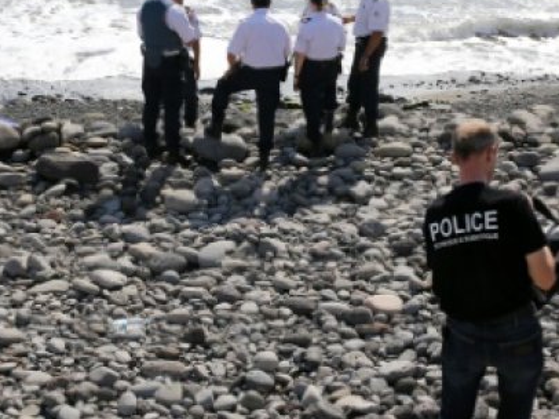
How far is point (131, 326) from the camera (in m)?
8.84
